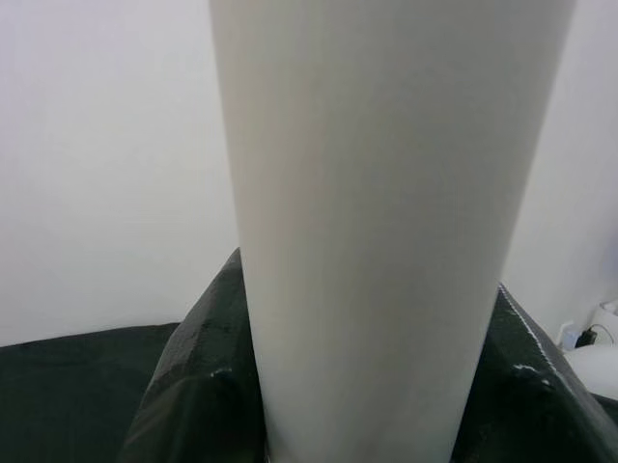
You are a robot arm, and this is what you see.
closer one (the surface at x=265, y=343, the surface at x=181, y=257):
surface at x=265, y=343
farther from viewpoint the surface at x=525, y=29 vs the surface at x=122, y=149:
surface at x=122, y=149
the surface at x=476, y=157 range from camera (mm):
53
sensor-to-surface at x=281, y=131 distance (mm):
54
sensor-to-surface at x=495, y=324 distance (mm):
63
